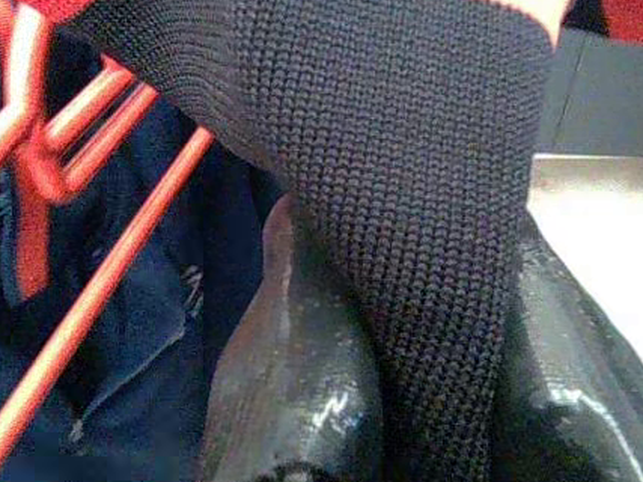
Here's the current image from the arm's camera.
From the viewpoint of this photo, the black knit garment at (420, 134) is 0.06 meters away.
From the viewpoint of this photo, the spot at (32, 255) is 0.19 meters away.
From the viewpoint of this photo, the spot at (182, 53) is 0.07 meters away.
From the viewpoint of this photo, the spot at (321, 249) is 0.07 meters away.
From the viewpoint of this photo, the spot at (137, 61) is 0.08 meters away.
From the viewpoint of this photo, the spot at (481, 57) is 0.06 meters away.
